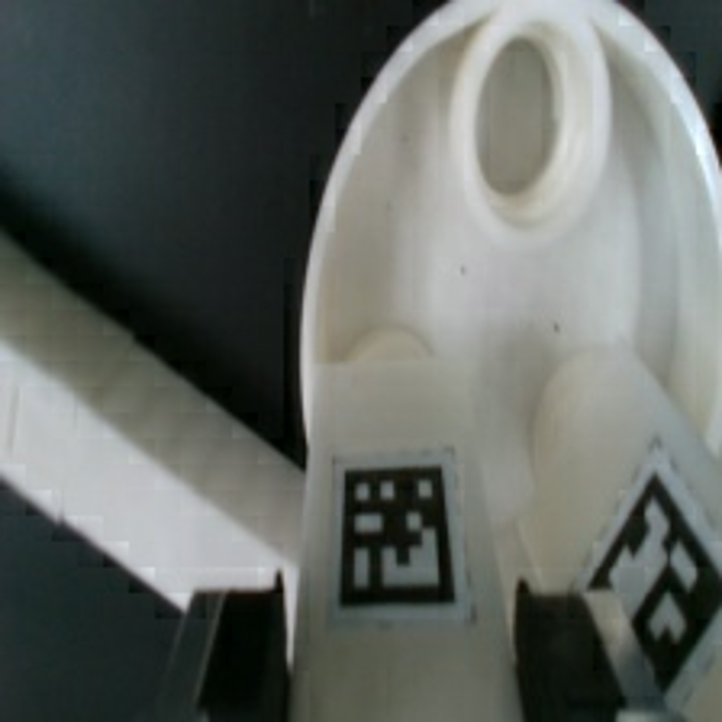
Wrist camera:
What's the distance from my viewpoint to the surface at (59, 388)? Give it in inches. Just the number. 5.4
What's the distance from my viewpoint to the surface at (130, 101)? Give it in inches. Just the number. 5.9
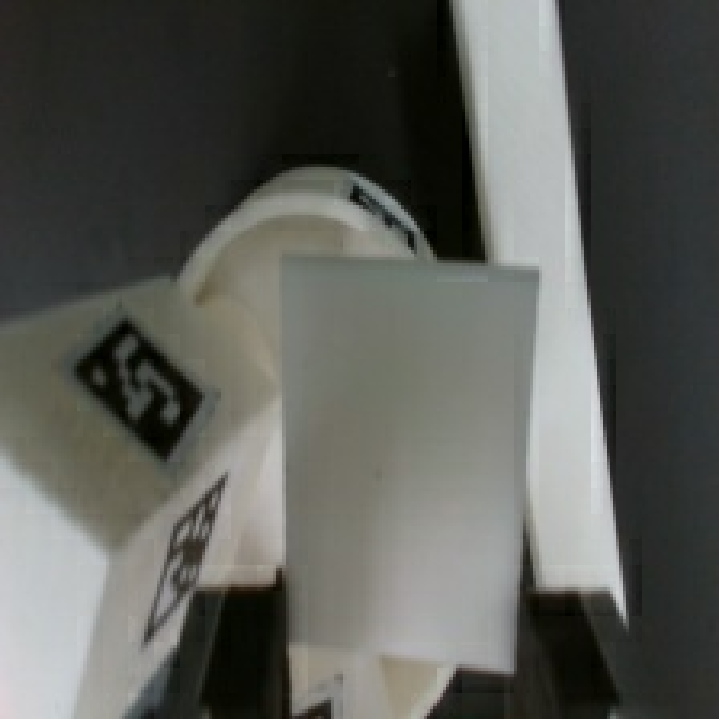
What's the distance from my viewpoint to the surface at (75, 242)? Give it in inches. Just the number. 6.6
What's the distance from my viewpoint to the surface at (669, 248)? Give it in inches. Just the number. 5.9
